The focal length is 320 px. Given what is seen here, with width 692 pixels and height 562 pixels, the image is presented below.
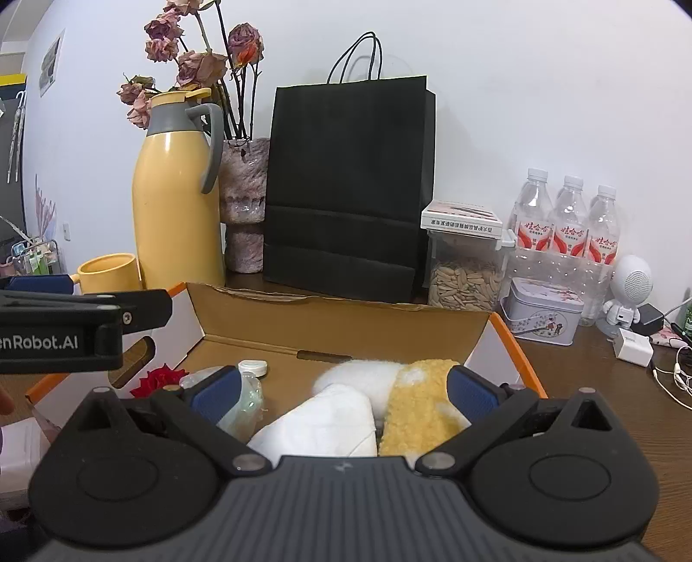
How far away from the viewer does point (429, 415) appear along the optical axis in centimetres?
17.0

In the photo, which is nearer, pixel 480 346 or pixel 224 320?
pixel 480 346

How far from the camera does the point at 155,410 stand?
0.241ft

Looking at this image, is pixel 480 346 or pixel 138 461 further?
pixel 480 346

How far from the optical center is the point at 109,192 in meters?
0.853

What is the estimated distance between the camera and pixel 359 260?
0.462 m

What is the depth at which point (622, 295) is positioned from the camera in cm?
36.8

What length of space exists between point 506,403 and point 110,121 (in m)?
1.225

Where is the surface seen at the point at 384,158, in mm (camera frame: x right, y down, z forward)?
(52, -175, 404)

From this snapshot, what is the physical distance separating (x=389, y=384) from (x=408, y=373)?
1.5cm

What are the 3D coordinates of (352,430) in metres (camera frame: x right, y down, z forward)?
(0.004, 0.085, 0.181)

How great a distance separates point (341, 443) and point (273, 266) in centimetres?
39.0

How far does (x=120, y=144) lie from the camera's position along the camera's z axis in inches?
30.12

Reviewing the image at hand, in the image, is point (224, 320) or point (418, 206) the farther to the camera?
point (418, 206)

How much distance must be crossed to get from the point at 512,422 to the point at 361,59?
58.5cm

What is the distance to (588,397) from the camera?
7.0 cm

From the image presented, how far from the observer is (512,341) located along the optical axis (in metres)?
0.232

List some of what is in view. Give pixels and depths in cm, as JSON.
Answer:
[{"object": "open cardboard box", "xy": [337, 322], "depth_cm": 31.3}, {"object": "tabletop", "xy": [584, 372], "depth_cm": 30.1}]
